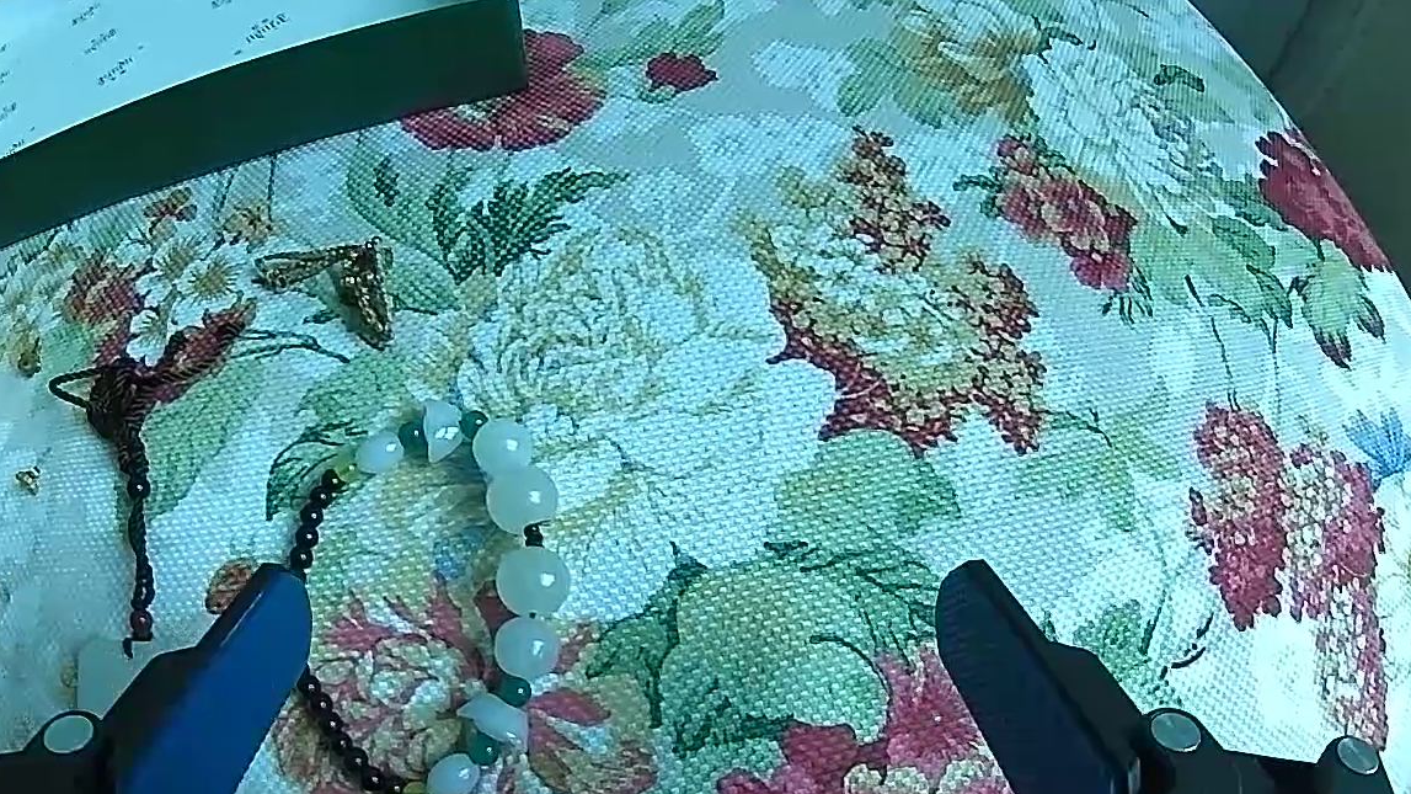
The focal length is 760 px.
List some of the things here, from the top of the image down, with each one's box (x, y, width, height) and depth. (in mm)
1. gold brown hair clip: [256, 239, 136, 109]; 179 mm
2. dark cord pendant: [48, 358, 116, 298]; 162 mm

